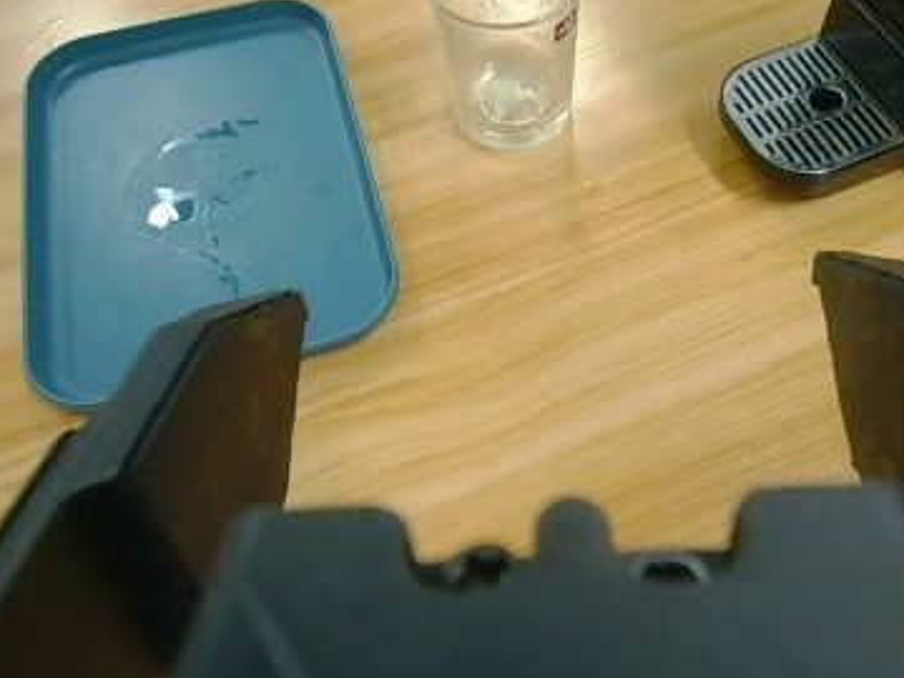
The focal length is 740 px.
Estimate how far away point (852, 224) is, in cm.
38.4
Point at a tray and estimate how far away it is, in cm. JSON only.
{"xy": [197, 156], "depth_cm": 40.0}
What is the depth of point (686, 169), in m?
0.400
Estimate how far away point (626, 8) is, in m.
0.455
